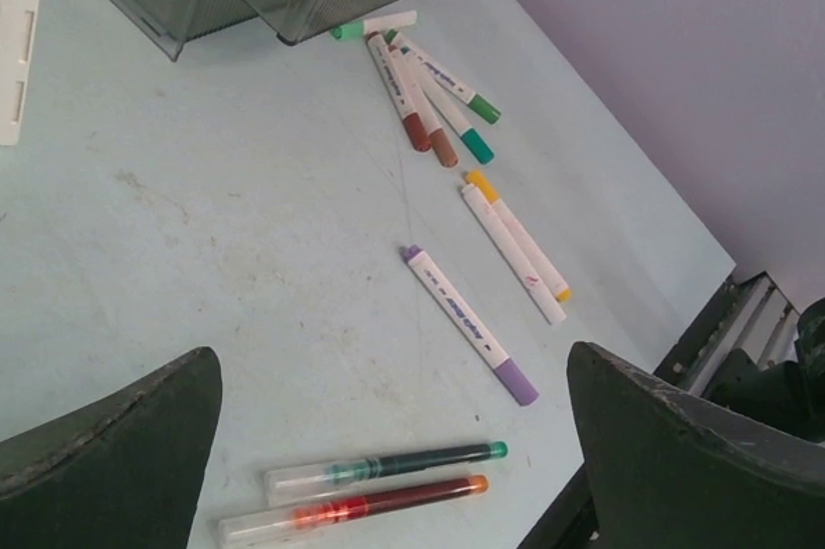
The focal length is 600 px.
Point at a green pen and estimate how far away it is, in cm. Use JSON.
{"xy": [393, 35], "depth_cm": 51.8}
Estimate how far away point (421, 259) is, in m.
0.38
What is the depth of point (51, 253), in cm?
26.1
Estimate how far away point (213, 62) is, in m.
0.38
